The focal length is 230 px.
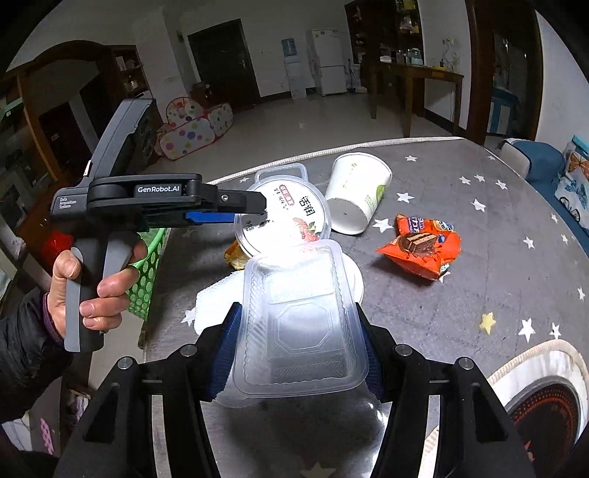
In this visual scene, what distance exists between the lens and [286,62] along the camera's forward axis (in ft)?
10.806

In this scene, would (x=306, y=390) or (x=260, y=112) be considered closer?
(x=306, y=390)

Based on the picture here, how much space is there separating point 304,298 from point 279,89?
16.120 feet

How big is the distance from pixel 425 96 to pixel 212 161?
2.825 m

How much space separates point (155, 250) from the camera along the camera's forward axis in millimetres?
364

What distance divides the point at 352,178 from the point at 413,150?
0.846ft

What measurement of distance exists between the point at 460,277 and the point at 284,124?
2.928 metres

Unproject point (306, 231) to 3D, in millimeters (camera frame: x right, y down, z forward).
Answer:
(11, -17, 206)

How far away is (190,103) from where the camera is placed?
294.7 centimetres

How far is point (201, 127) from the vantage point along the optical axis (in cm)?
241.0

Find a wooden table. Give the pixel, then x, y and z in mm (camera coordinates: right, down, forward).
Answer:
[409, 92], at (1058, -1456, 1511)

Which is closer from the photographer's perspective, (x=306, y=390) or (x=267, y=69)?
(x=306, y=390)

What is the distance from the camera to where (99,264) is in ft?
0.433

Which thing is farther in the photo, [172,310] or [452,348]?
[172,310]

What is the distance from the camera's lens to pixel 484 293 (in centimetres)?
17.3

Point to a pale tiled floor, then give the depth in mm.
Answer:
(295, 121), 2622 mm

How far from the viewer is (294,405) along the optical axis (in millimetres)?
150

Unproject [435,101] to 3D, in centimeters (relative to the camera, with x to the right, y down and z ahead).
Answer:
(178.3, -188.3, 199.7)

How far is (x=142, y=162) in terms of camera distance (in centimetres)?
14.6
